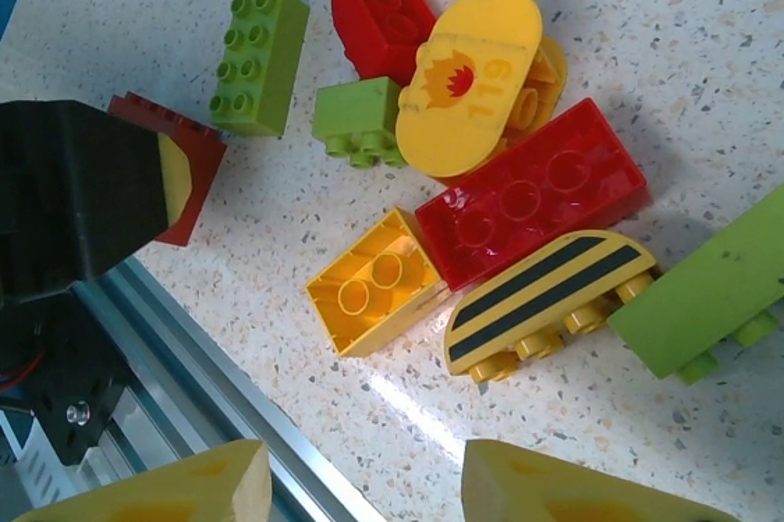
Prompt: Sweeping a sheet leftward across the whole view, which ends up covered last: the yellow square brick located at (376,294) or the red brick located at (529,210)?
Response: The yellow square brick

Prompt: In the camera's view, which way would the yellow square brick located at (376,294) need to slide to line up with the red brick located at (529,210): right or left?
Response: Right

Prompt: In a Cartesian frame with y pointing up over the image, would subtracting the y of the yellow square brick located at (376,294) from the y of the red brick located at (529,210) give a negative or positive number?
Response: Positive

Prompt: If objects in the photo were listed from top to bottom, which of the yellow square brick located at (376,294) or the red brick located at (529,210) would come later?
Response: The yellow square brick

